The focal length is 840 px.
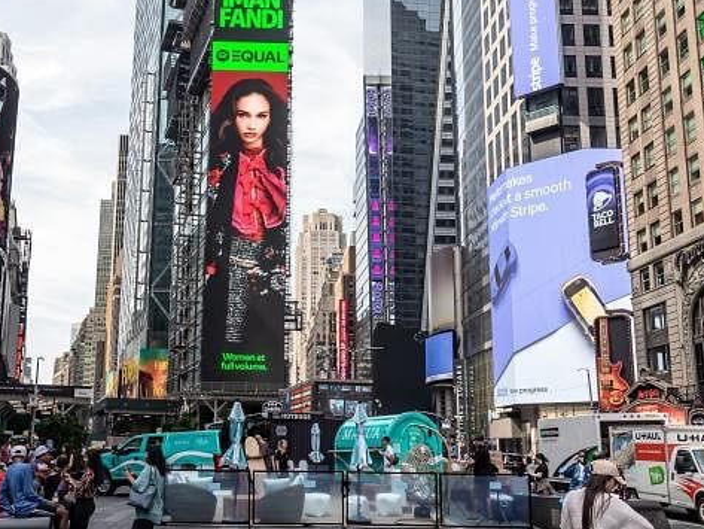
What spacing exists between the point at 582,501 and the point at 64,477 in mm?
10317

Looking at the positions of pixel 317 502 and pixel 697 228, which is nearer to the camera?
pixel 317 502

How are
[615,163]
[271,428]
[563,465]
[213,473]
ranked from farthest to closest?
[615,163]
[271,428]
[563,465]
[213,473]

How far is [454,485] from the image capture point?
19.8 meters

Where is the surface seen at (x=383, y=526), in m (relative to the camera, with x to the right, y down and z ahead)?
(0.66, 5.98, 19.53)

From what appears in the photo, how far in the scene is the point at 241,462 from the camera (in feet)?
106

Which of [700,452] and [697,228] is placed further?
[697,228]

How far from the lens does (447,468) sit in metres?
31.0

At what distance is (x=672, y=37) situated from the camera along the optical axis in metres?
59.4

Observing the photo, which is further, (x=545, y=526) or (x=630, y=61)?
(x=630, y=61)

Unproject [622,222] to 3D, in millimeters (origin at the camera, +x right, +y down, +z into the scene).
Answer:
(24110, -3815, 79244)

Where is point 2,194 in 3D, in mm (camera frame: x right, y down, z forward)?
(-28010, -5583, 64002)

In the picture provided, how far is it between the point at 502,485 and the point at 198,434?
51.2 ft

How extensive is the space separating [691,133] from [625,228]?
64.5 feet

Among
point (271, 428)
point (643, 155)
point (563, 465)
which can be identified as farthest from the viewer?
point (643, 155)

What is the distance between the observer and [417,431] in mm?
37833

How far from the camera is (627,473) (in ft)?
90.6

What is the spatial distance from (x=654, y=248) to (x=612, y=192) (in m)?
18.3

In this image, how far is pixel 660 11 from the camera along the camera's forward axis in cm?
6122

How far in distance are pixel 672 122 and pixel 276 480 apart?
48297 millimetres

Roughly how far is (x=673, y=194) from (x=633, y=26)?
15.1 m

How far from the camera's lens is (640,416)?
31.0 meters

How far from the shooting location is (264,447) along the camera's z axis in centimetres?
3967
